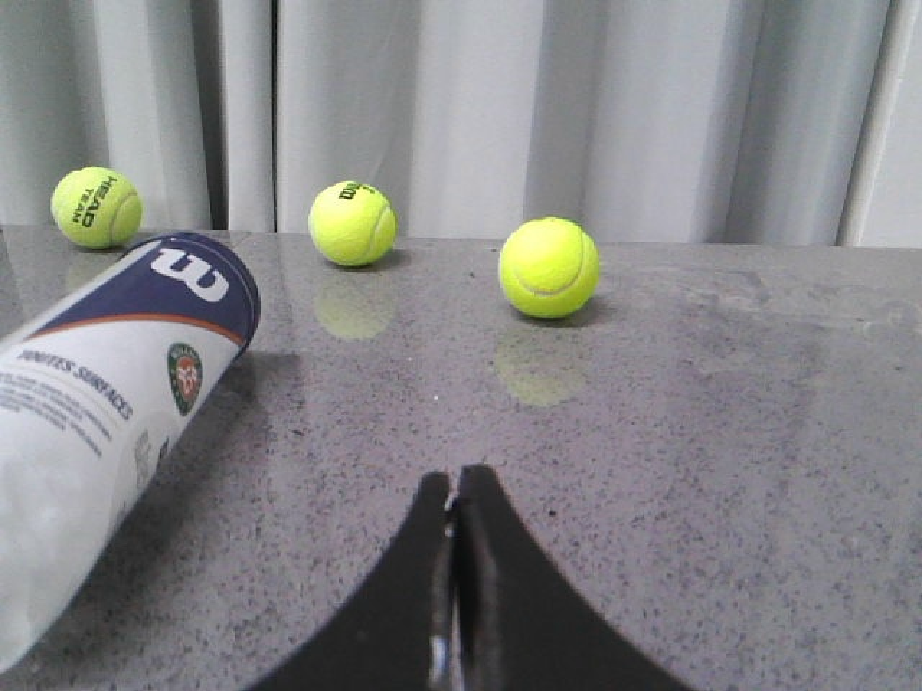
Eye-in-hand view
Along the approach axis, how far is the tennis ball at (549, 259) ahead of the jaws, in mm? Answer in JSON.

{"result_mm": 337}

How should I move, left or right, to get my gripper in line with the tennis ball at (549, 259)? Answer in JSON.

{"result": "right"}

